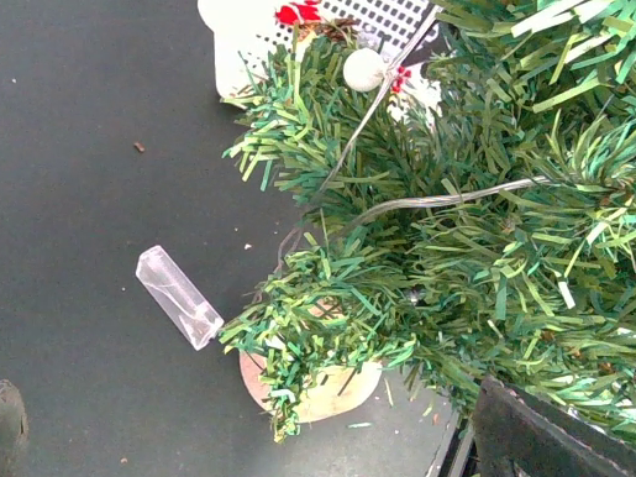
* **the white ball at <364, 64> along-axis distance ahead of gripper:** 124mm.
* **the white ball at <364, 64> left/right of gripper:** Right.
